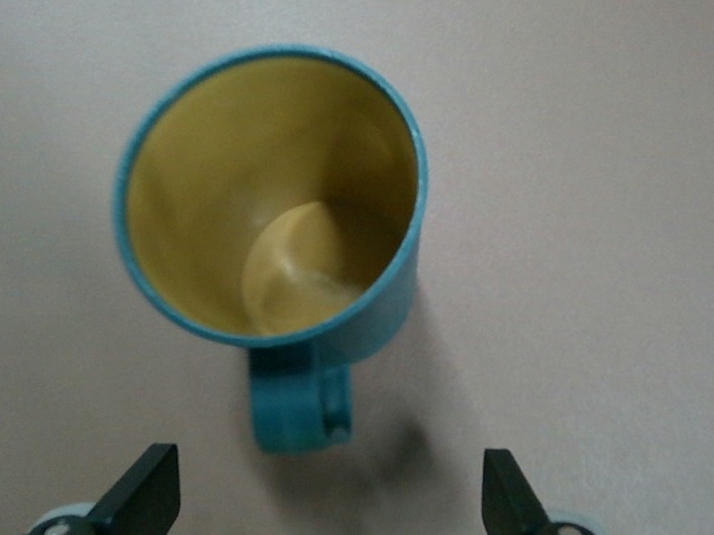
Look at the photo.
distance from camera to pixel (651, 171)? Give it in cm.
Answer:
22.2 centimetres.
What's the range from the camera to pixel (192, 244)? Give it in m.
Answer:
Pixel (192, 244) sits about 0.174 metres away.
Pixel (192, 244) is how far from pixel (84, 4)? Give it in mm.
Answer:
About 194 millimetres apart.
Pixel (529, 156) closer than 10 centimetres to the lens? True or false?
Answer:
False
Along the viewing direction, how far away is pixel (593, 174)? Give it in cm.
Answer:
Pixel (593, 174) sits about 22.4 centimetres away.
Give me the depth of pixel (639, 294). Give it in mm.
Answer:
Pixel (639, 294) sits about 207 millimetres away.
